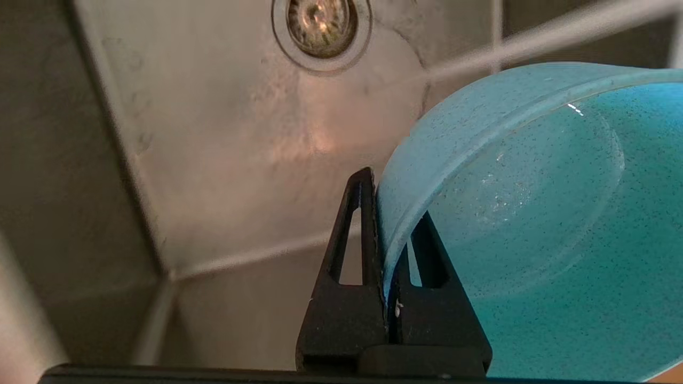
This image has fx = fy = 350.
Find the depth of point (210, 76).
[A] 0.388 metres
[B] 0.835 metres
[A] 0.388 metres
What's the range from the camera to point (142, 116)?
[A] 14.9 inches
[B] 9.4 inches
[A] 14.9 inches
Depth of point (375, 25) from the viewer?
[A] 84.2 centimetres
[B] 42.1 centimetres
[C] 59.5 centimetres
[B] 42.1 centimetres
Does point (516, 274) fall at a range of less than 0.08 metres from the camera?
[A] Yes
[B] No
[B] No
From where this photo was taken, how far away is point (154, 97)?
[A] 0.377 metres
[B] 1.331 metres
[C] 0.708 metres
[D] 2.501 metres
[A] 0.377 metres
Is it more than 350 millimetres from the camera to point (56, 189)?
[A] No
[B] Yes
[A] No
